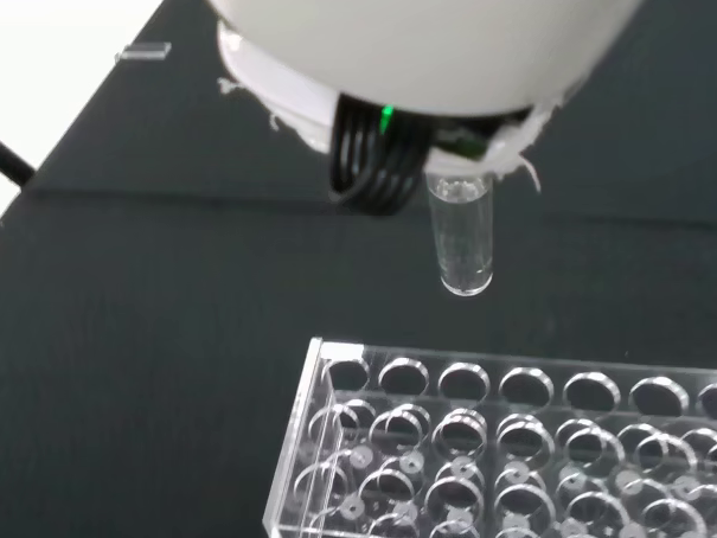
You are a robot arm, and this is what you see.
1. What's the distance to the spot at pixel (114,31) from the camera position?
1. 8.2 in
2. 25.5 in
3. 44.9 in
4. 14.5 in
2
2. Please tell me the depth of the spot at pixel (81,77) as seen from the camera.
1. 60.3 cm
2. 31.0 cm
1
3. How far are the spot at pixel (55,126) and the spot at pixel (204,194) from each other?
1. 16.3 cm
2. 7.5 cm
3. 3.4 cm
1
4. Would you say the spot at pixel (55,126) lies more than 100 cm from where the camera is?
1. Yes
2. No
2
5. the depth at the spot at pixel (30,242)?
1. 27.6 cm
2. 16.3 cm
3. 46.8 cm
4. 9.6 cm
3
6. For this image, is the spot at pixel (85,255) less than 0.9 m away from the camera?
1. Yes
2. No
1
